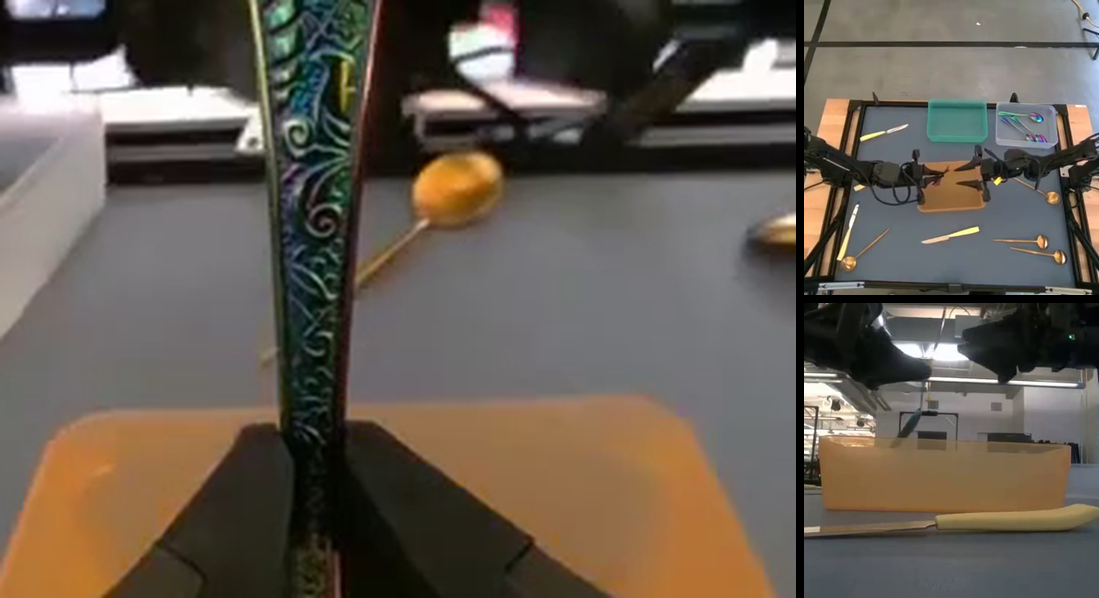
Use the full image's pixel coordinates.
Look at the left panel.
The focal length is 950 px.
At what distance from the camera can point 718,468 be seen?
371 millimetres

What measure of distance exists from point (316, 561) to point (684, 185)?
0.51 metres

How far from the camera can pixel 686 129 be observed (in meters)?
0.61

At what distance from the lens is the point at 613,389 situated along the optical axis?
0.41m

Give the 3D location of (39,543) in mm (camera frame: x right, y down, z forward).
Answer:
(-99, 68, 249)

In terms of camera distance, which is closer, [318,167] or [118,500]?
[318,167]

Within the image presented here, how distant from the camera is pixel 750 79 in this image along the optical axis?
664 millimetres

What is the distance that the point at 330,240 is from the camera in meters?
0.09

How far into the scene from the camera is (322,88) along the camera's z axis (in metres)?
0.08

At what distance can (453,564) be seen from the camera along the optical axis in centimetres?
7.3

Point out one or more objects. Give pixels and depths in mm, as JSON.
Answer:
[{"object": "thin iridescent purple-teal utensil", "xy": [304, 115], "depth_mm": 82}]

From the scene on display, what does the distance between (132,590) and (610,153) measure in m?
0.56

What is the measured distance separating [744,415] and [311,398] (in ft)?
1.10

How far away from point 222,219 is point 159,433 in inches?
11.34

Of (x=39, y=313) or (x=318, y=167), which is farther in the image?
(x=39, y=313)

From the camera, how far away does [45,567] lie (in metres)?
0.25

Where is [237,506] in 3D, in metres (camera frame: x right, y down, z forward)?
(-0.014, 0.018, 0.080)

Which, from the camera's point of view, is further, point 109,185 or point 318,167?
point 109,185
